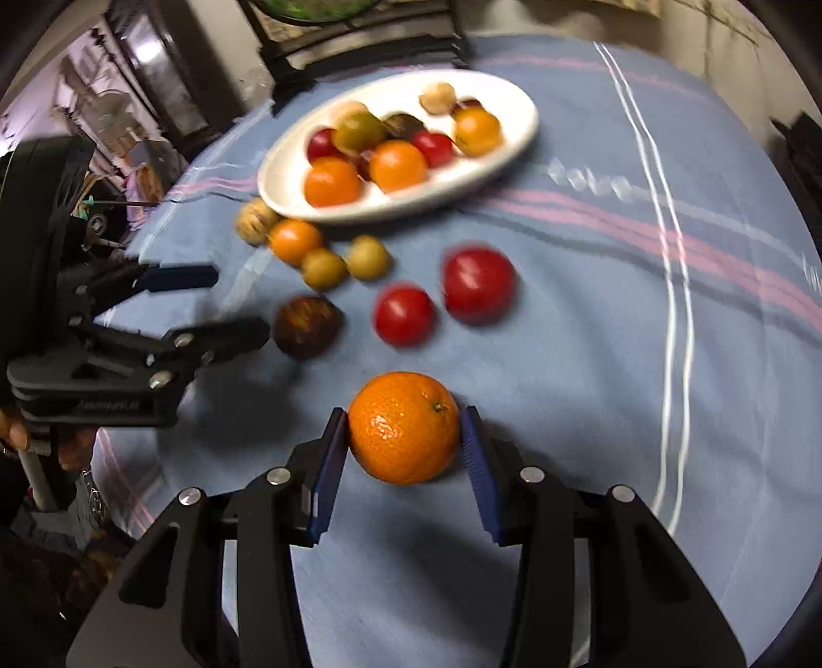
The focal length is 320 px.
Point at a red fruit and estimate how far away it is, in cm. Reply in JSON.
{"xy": [478, 277], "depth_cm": 14.0}
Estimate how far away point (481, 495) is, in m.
0.08
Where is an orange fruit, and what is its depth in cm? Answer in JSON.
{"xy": [404, 418], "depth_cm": 10.7}
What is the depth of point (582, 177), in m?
0.18
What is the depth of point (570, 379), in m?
0.14
